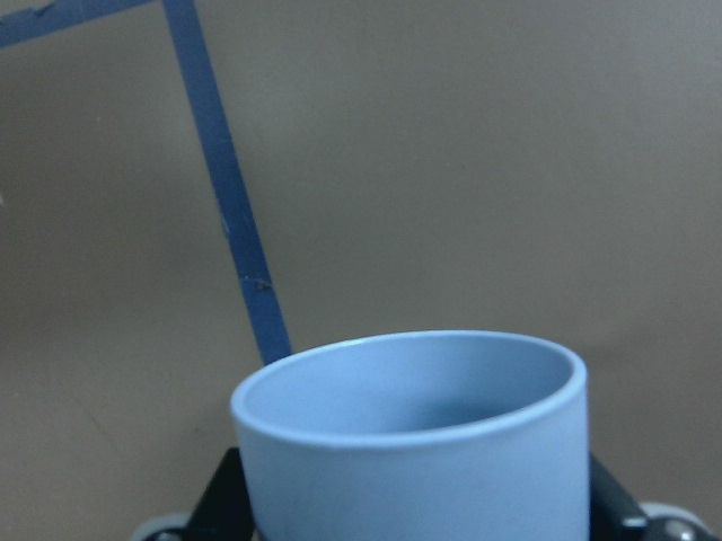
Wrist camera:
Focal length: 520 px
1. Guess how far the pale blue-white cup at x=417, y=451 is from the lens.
9.5cm
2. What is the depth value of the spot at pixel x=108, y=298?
16.9cm
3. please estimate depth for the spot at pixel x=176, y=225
16.7cm
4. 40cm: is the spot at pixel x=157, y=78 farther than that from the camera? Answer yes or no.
no
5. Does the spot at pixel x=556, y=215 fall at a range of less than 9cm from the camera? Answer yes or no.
no
